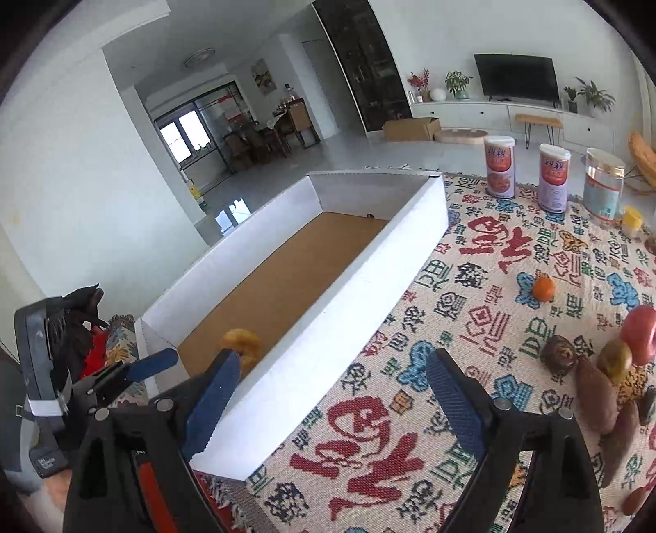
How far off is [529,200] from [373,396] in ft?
1.50

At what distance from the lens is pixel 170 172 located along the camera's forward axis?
2.49 metres

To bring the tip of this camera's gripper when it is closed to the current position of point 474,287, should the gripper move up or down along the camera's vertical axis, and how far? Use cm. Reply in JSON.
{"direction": "up", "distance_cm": 2.9}

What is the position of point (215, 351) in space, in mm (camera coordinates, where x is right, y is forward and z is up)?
(-187, 366, -113)

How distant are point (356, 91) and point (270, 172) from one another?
1711mm

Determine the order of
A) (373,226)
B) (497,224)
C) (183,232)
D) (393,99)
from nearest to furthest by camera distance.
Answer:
1. (497,224)
2. (373,226)
3. (183,232)
4. (393,99)

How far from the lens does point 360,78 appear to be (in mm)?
2478

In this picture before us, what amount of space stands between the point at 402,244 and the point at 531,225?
261 millimetres

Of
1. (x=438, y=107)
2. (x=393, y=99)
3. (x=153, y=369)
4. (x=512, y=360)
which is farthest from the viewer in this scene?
(x=393, y=99)

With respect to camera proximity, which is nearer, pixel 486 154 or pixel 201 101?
pixel 486 154

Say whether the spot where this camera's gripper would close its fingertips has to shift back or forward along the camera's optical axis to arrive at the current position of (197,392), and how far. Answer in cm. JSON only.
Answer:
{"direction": "back", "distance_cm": 5.7}

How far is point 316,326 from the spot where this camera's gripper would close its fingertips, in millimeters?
92

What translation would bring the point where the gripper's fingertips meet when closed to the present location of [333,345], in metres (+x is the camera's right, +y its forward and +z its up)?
(0.001, 0.118, -0.026)

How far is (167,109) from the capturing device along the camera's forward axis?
3221 millimetres

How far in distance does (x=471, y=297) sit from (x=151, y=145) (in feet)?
11.49

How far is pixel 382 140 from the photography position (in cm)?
278.2

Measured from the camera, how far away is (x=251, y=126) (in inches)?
157.19

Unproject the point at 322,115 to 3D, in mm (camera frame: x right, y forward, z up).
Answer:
(-166, 3717, 2919)

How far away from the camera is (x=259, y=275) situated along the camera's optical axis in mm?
477

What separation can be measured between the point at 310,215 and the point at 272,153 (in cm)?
421.8

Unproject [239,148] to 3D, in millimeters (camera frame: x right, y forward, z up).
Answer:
(-1878, 4378, 2725)

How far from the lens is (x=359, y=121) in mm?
3686

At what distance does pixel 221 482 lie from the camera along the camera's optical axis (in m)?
0.20

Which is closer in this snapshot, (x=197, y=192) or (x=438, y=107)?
(x=438, y=107)

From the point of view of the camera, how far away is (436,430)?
0.19 m

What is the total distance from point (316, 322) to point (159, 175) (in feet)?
6.46

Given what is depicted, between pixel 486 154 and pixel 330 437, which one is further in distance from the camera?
pixel 486 154
